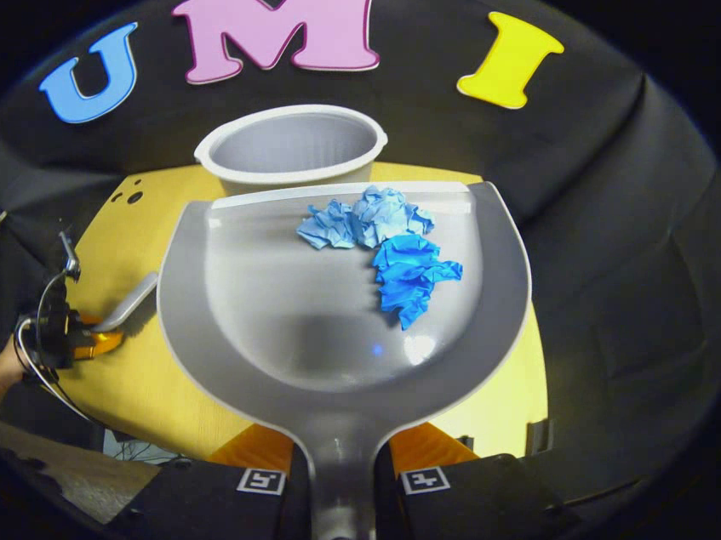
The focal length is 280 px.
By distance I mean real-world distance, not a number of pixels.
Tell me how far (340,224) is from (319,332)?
0.076m

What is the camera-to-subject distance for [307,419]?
106 millimetres

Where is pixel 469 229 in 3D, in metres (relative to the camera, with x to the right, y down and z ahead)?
(0.074, -0.032, 0.172)

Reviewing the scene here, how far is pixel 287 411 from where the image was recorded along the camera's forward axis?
0.109m

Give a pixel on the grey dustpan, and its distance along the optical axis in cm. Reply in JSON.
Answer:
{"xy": [300, 311], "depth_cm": 15.9}

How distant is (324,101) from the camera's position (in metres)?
0.457

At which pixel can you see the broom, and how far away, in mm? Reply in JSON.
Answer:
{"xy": [128, 303], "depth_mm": 335}

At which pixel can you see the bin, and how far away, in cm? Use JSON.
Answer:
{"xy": [290, 148], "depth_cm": 42.6}

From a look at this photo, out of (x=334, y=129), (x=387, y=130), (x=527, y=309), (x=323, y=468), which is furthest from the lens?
(x=387, y=130)

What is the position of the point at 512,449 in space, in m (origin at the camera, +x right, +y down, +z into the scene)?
(0.275, 0.340, 0.312)

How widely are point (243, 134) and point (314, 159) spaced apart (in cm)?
14.0

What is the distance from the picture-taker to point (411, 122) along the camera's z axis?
512 mm

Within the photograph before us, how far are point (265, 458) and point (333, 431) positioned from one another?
0.034 metres

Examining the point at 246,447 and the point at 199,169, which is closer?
the point at 246,447

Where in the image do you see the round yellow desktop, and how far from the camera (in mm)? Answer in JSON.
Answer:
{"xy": [130, 226], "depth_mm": 500}

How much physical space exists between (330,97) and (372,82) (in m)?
0.093

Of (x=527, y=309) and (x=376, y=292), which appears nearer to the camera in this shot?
(x=527, y=309)

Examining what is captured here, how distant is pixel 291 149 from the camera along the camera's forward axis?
0.428m

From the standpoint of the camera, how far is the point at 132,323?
0.363m

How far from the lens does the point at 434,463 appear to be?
71mm

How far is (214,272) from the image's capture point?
16.3 cm
